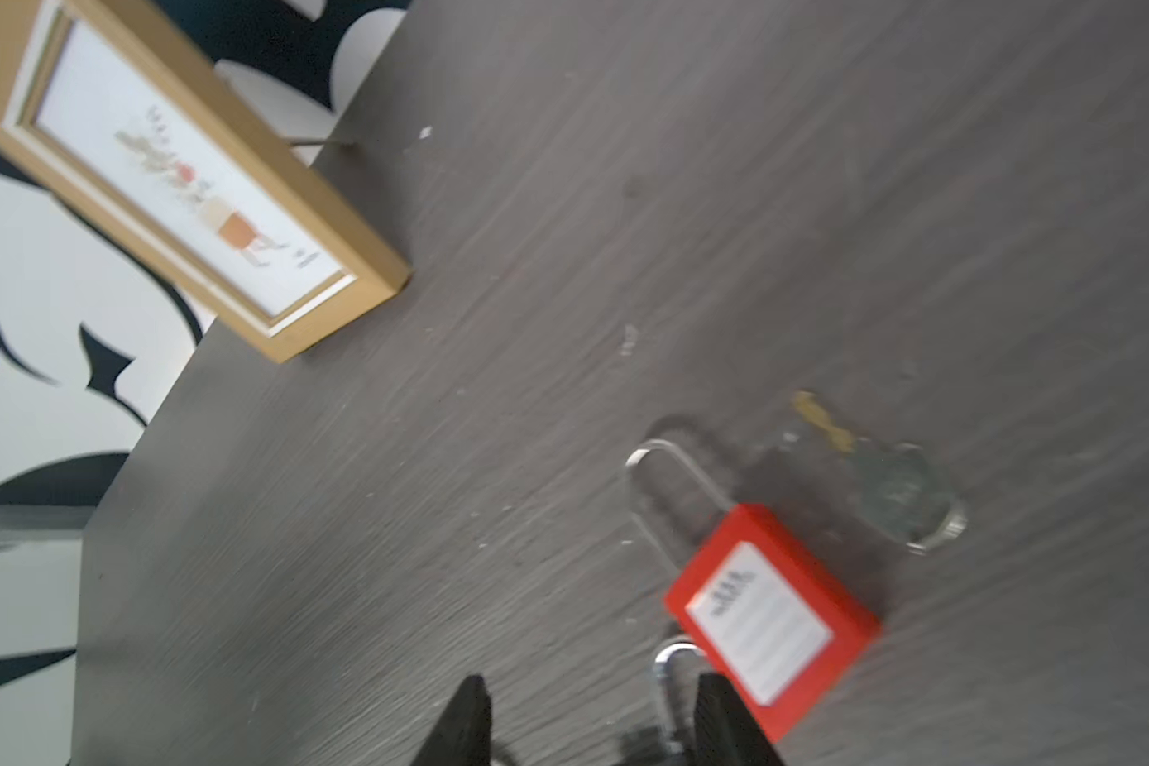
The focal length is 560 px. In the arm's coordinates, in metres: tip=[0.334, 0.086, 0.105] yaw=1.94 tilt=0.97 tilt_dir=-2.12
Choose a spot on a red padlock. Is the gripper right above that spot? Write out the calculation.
Red padlock: pixel (769, 621)
Where the gripper would land: (771, 642)
Error right in the image ≈ 0.000 m
Error up in the image ≈ 0.005 m
Image right, in the arm's axes = (cos(yaw), sin(yaw)) = (cos(1.94), sin(1.94)) = (-0.361, 0.933)
Image up, in the arm's axes = (-sin(yaw), cos(yaw)) = (-0.933, -0.361)
Move = error right * image right + error up * image up = 0.000 * (-0.361, 0.933) + 0.005 * (-0.933, -0.361) = (-0.005, -0.002) m
Target = tip + move = (0.334, 0.086) + (-0.005, -0.002) = (0.329, 0.084) m
Length of the move = sqrt((-0.005)^2 + (-0.002)^2) = 0.005 m
Lined up (within 0.02 m)? 0.005 < 0.02, so yes
